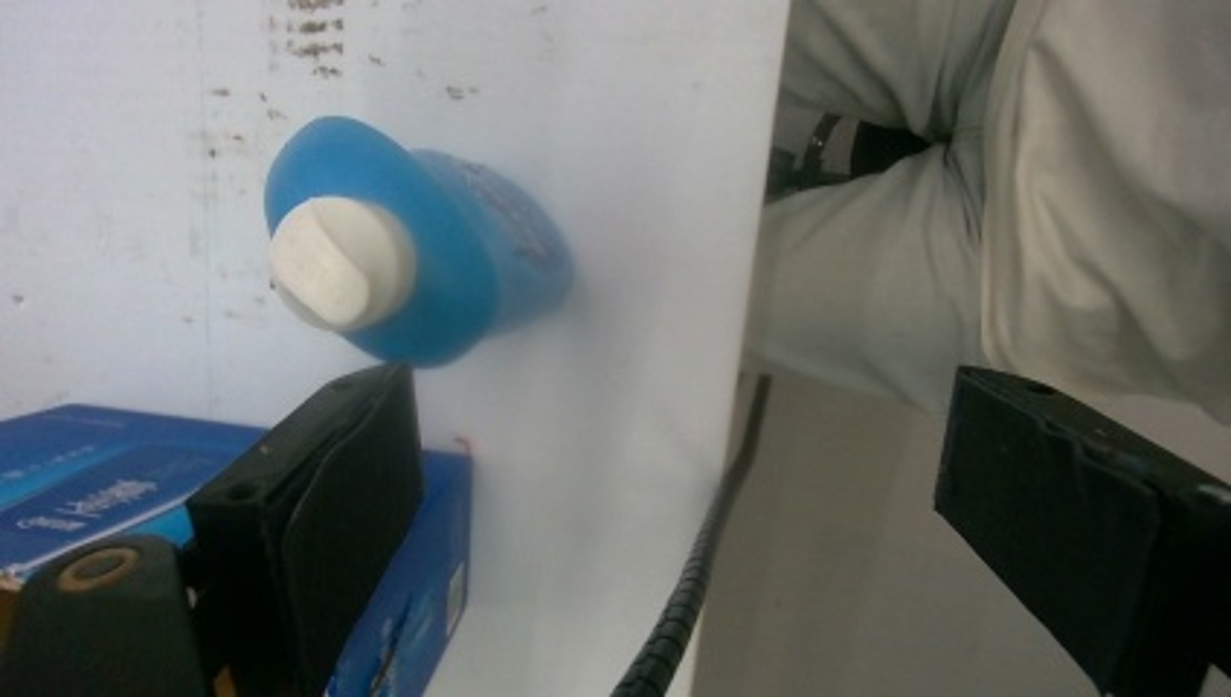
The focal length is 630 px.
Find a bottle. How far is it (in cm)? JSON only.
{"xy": [422, 262], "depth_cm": 16.1}
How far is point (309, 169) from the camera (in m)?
0.17
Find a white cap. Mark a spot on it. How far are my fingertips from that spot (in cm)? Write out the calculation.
Where the fingertips would meet: pixel (669, 390), depth ≈ 11.4 cm
White cap: pixel (341, 248), depth ≈ 14.4 cm
Forward = object depth - fingertip depth = 14.4 - 11.4 = 3.0 cm
Right of the fingertips ≈ -7.3 cm
Down from the fingertips ≈ -3.1 cm
Total distance = √(forward² + right² + down²) = √(3.0² + (-7.3)² + (-3.1)²) = 8.5 cm
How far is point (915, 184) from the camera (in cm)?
46.3
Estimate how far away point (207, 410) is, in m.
0.37
